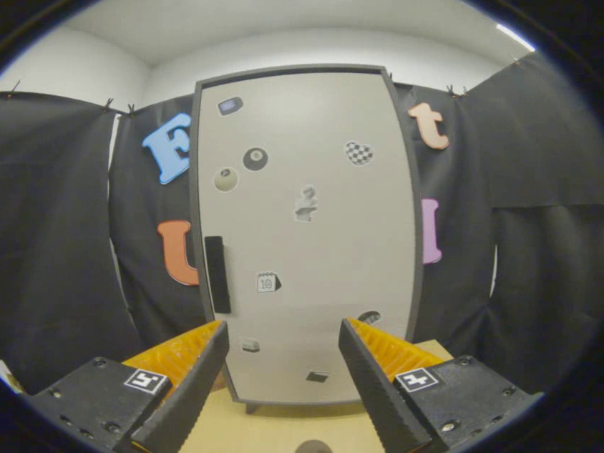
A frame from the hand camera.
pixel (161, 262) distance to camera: 32.7 inches
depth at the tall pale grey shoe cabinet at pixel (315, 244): 14.8 inches
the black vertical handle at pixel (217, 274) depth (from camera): 14.9 inches
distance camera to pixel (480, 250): 35.6 inches
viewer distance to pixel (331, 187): 14.6 inches
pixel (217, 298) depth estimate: 14.9 inches
